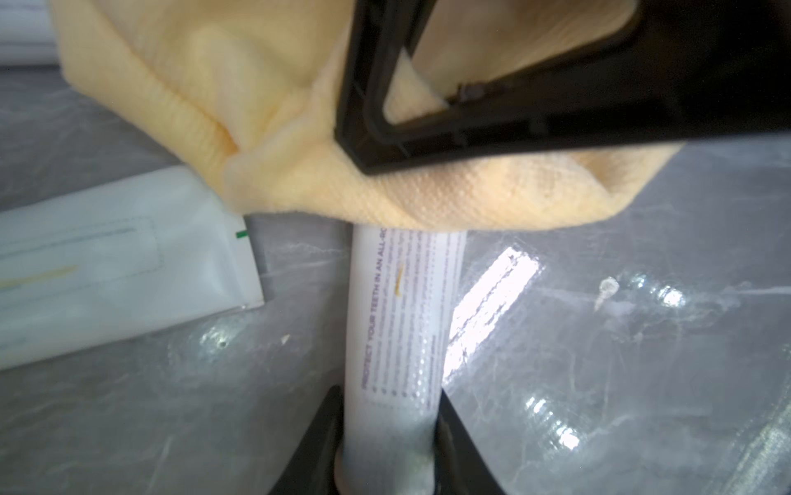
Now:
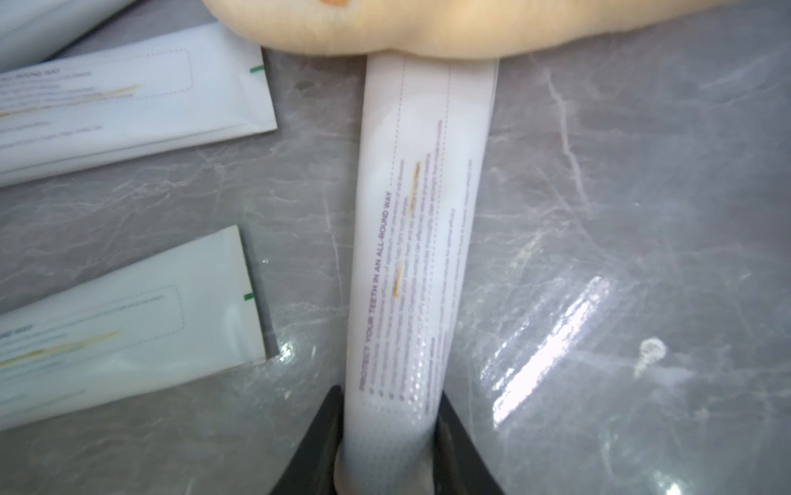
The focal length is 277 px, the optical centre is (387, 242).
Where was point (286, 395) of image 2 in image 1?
[283, 340]
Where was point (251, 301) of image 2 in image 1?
[245, 239]
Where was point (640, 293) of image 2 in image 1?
[603, 241]
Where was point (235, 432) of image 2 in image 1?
[223, 382]
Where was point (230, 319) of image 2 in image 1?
[220, 258]
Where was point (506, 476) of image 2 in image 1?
[494, 399]
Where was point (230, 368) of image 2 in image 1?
[221, 311]
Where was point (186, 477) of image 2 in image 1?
[163, 436]
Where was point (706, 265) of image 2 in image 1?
[649, 220]
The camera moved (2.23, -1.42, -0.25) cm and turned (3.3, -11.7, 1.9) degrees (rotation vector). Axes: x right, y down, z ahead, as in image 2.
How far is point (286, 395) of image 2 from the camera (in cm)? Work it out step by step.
Match in image 1: (283, 340)
Lens distortion: small, but non-square pixels can throw off triangulation
Depth by eye ≈ 10.1 cm
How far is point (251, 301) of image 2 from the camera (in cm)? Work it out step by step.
Match in image 1: (245, 239)
Lens distortion: small
Corrected for the turn = (245, 239) rotated by (-3.3, 11.7, -1.9) degrees = (311, 258)
Parallax in x = 311 − 251 = 60 px
Pixels from centre = 311 − 387 = -76 px
Depth = (focal length × move right − pixels from centre × move ahead) / parallax = (277 × 2.23 − (-76) × (-0.25)) / 60 = (617.71 − 19) / 60 = 598.71 / 60 = 10.0 cm
